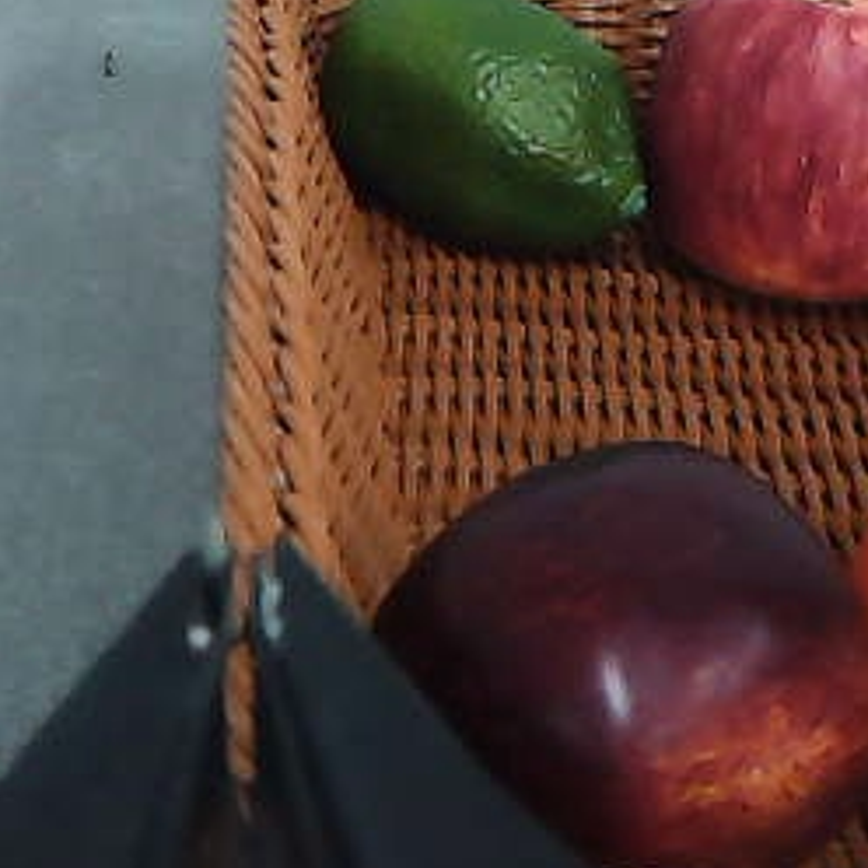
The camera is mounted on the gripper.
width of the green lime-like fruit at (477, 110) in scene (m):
0.081
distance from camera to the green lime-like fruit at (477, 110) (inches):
13.8
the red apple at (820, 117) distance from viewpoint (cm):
32.9
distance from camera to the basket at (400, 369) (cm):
33.4
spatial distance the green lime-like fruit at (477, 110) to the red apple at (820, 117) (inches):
2.8
